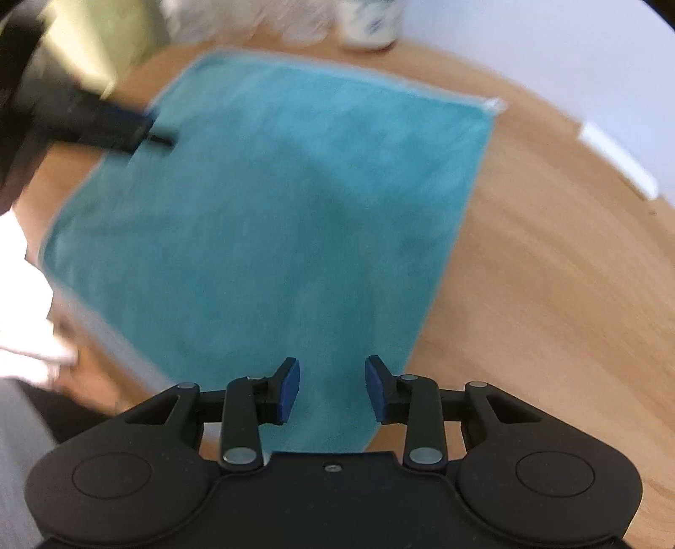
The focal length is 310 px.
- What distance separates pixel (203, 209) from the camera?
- Roughly 23.4 cm.
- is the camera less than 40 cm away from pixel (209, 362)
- Yes.
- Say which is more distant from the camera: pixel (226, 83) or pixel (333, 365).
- Pixel (226, 83).
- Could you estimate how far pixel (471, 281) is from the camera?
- Roughly 20.7 cm.
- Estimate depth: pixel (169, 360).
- Roughly 19.4 cm.
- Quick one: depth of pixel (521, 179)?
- Roughly 23.8 cm.
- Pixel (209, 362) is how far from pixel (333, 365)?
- Roughly 8.3 cm.
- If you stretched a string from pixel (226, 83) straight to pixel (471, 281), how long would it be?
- Roughly 34.5 cm.
